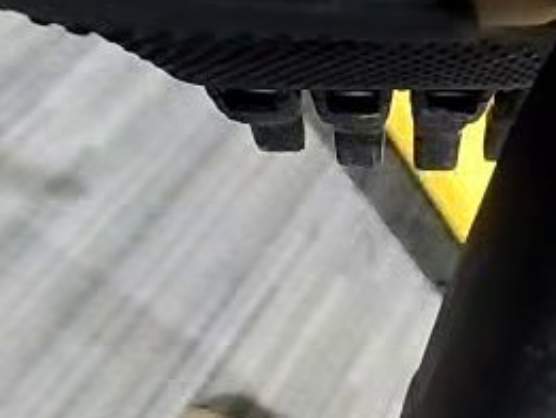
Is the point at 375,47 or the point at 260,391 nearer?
the point at 375,47

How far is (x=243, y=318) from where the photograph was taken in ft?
2.636

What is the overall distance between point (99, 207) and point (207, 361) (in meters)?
0.214

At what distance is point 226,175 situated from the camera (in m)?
0.786

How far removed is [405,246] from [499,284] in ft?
3.055

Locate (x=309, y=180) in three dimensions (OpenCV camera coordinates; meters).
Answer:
(0.044, -0.037, 0.863)

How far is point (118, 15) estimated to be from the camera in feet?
0.247

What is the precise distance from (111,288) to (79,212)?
84mm

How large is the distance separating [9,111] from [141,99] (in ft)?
0.409

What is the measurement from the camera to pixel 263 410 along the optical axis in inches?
32.28

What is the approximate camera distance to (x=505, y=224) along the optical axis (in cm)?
7.4

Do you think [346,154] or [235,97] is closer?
[235,97]

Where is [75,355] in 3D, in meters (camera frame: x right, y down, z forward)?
(-0.191, 0.143, 0.689)

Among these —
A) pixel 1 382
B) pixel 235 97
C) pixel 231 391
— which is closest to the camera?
pixel 235 97

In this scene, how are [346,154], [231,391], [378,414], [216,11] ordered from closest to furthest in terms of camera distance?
[216,11]
[346,154]
[231,391]
[378,414]

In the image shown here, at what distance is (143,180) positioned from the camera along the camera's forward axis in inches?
28.60

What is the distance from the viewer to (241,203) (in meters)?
0.799

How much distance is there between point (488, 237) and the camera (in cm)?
7.7

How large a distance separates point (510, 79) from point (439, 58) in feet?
0.054

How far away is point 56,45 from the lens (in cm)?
67.4

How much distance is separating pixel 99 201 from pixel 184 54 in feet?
2.053

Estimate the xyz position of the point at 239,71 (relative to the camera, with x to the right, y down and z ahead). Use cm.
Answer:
(-0.6, -2.2, 10.5)
